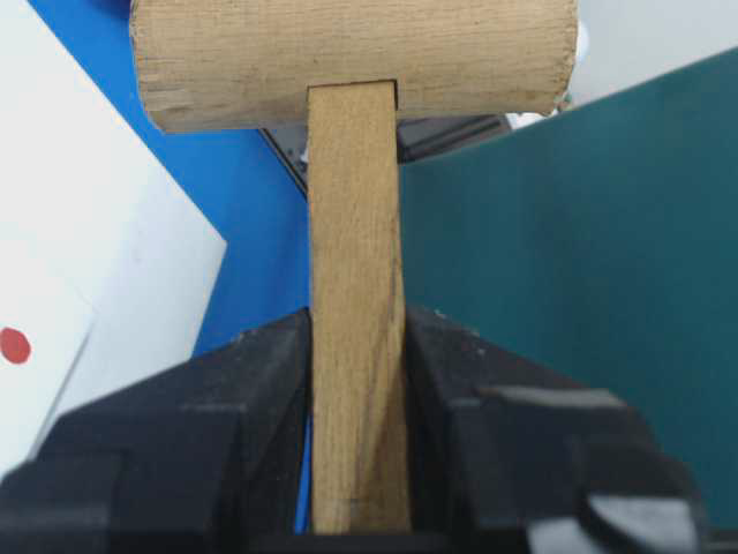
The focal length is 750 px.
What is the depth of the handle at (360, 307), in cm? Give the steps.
Real span ≈ 1.8 cm
Edges: (310, 309), (404, 306)
Apparent span = √((404 - 310)² + (309 - 306)²) = 94 px
Depth = focal length · real span / apparent span = 750 · 1.8 / 94 = 14.4 cm
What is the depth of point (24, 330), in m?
0.36
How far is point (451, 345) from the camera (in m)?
0.11
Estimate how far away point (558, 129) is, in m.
0.61
